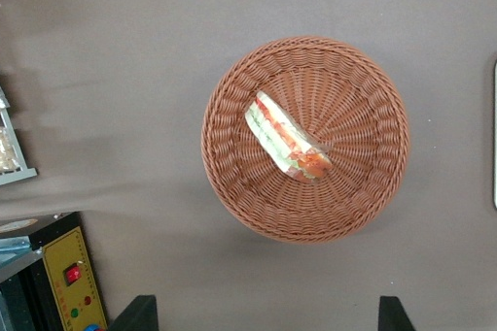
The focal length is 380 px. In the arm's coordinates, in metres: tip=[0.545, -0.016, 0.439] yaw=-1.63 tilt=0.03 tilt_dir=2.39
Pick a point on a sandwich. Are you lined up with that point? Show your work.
Sandwich: pixel (288, 136)
Going straight down, the gripper lands at: (292, 177)
Error right in the image ≈ -0.004 m
Error up in the image ≈ 0.049 m
Image right, in the arm's axes = (cos(yaw), sin(yaw)) = (cos(-1.63), sin(-1.63)) = (-0.059, -0.998)
Image up, in the arm's axes = (-sin(yaw), cos(yaw)) = (0.998, -0.059)
Move = error right × image right + error up × image up = -0.004 × (-0.059, -0.998) + 0.049 × (0.998, -0.059) = (0.049, 0.001) m
Target = tip + move = (0.545, -0.016) + (0.049, 0.001) = (0.594, -0.015) m
Distance to move = √(0.049² + 0.001²) = 0.049 m
Lined up (within 0.02 m)? 0.049 ≥ 0.02, so no
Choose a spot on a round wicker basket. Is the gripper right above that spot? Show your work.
Round wicker basket: pixel (365, 196)
Going straight down, the gripper lands at: (292, 177)
Error right in the image ≈ 0.107 m
Error up in the image ≈ -0.048 m
Image right, in the arm's axes = (cos(yaw), sin(yaw)) = (cos(-1.63), sin(-1.63)) = (-0.059, -0.998)
Image up, in the arm's axes = (-sin(yaw), cos(yaw)) = (0.998, -0.059)
Move = error right × image right + error up × image up = 0.107 × (-0.059, -0.998) + (-0.048) × (0.998, -0.059) = (-0.054, -0.104) m
Target = tip + move = (0.545, -0.016) + (-0.054, -0.104) = (0.491, -0.120) m
Distance to move = √((-0.054)² + (-0.104)²) = 0.117 m
Lined up (within 0.02 m)? 0.117 ≥ 0.02, so no
